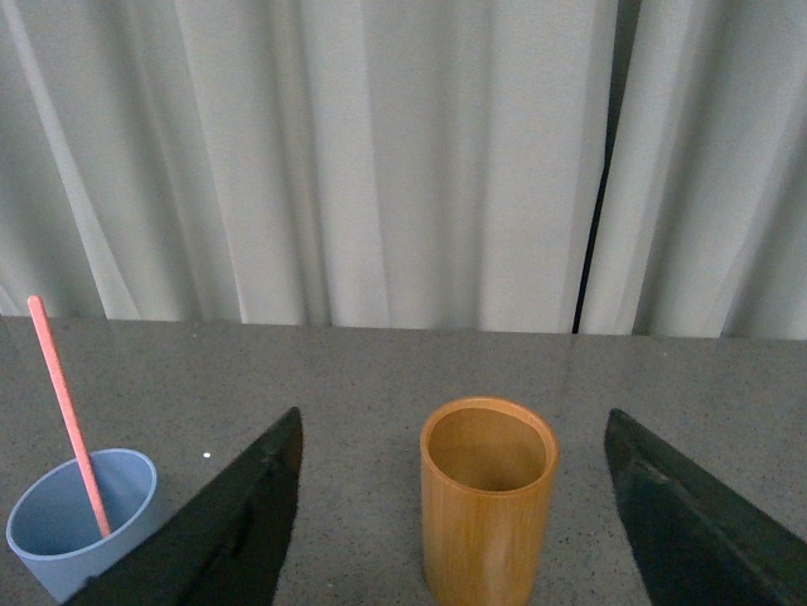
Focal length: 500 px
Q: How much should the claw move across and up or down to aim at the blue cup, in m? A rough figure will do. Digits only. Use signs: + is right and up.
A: [-0.23, -0.21]
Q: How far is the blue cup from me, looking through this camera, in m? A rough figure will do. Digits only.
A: 0.31
